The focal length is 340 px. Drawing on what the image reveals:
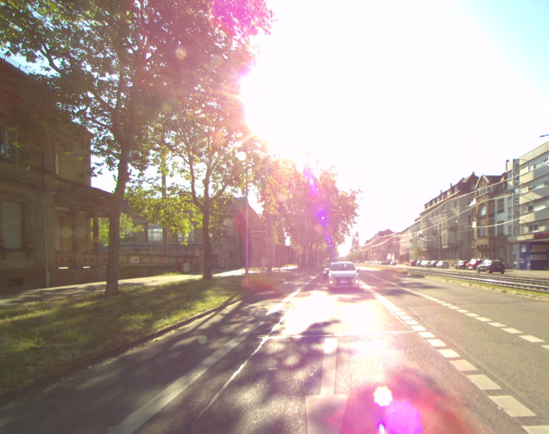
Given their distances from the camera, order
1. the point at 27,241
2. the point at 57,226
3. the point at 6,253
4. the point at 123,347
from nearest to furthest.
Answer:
the point at 123,347, the point at 6,253, the point at 27,241, the point at 57,226

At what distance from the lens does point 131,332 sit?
8.12 m

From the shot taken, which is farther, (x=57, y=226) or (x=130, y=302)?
(x=57, y=226)

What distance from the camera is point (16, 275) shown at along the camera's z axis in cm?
1698

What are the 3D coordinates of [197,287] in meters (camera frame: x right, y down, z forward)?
(-3.86, 3.80, 18.77)

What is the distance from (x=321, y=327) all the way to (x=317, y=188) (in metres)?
49.4

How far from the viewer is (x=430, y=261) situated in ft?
241

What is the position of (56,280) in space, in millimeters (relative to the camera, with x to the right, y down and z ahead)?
(-10544, 3318, 19128)

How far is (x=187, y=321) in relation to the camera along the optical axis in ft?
31.9

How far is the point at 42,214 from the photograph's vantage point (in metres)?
18.6

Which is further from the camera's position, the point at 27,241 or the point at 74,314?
the point at 27,241

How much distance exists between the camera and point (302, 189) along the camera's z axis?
5329 cm

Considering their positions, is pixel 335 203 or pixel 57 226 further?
pixel 335 203

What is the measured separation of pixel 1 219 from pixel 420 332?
17622mm

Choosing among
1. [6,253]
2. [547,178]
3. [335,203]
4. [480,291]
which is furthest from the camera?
[335,203]

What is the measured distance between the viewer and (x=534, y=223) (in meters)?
39.9

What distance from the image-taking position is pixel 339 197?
5432 cm

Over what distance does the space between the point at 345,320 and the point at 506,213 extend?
50977mm

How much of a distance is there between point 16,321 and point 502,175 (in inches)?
2496

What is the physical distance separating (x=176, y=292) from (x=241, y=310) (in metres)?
5.27

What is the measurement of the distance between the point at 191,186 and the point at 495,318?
69.5 ft

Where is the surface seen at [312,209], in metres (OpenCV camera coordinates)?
(6.64, -1.07, 56.49)

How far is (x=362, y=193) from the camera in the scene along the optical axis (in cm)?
5499
